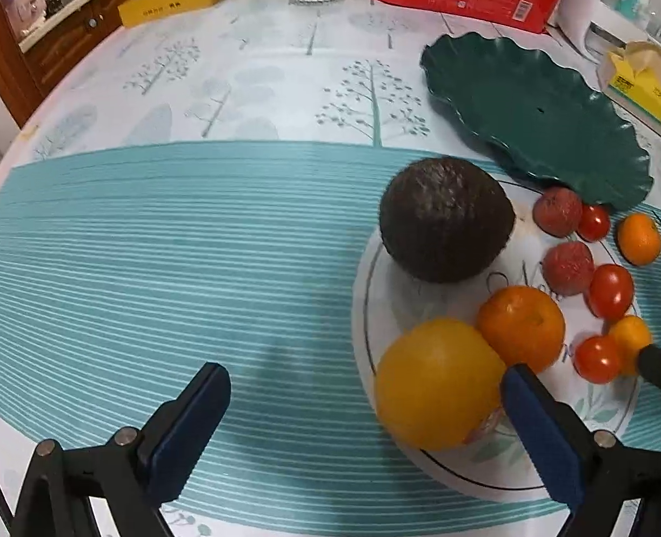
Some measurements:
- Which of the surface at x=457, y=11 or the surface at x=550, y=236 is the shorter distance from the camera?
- The surface at x=550, y=236.
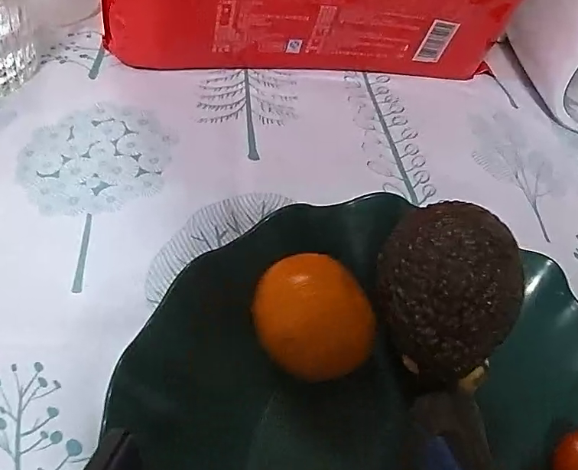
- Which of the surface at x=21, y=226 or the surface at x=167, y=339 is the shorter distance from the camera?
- The surface at x=167, y=339.
